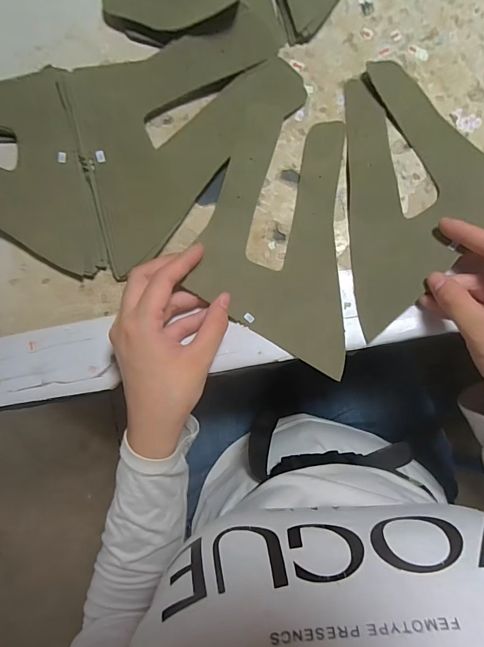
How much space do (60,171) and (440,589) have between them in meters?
0.371

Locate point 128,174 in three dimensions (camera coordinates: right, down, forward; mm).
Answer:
(-86, -111, 323)

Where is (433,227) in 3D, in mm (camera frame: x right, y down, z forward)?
(142, -68, 292)

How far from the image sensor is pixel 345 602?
0.531 ft

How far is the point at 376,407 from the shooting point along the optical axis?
46.4 centimetres

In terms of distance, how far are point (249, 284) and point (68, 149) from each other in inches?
6.79

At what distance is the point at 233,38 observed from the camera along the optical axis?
308 millimetres

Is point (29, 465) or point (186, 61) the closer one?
point (186, 61)

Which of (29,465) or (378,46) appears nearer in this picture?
(378,46)

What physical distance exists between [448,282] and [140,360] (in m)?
0.216

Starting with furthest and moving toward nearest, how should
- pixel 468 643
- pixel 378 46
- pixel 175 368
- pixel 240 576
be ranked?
pixel 378 46, pixel 175 368, pixel 240 576, pixel 468 643

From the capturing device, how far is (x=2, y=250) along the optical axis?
344 millimetres

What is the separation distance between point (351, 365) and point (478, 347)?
241mm

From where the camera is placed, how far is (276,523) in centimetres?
21.0

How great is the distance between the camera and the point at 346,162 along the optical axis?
1.027 feet

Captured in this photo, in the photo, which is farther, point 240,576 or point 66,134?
point 66,134

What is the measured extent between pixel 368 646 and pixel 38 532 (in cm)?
147.1

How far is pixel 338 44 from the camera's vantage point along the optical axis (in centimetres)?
32.5

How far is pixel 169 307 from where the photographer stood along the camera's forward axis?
11.88 inches

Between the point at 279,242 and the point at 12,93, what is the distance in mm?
235

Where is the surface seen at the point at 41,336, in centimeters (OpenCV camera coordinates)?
(-16.4, 1.4, 33.3)

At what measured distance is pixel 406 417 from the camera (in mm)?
467

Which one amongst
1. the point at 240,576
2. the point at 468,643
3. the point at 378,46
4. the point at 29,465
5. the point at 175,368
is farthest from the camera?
the point at 29,465
